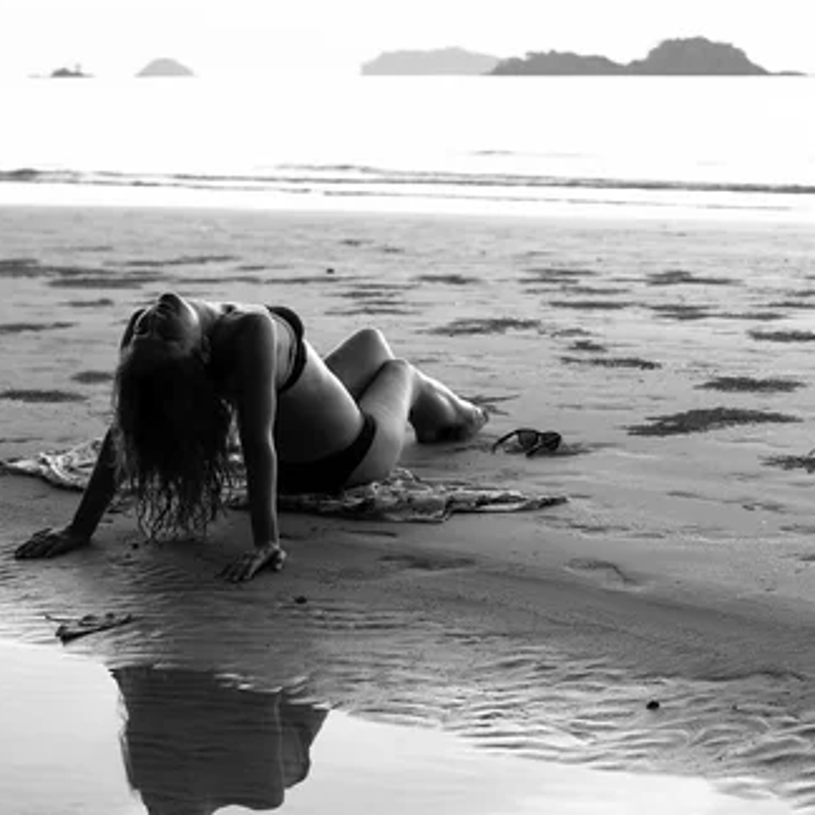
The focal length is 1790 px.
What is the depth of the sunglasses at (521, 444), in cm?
810.9
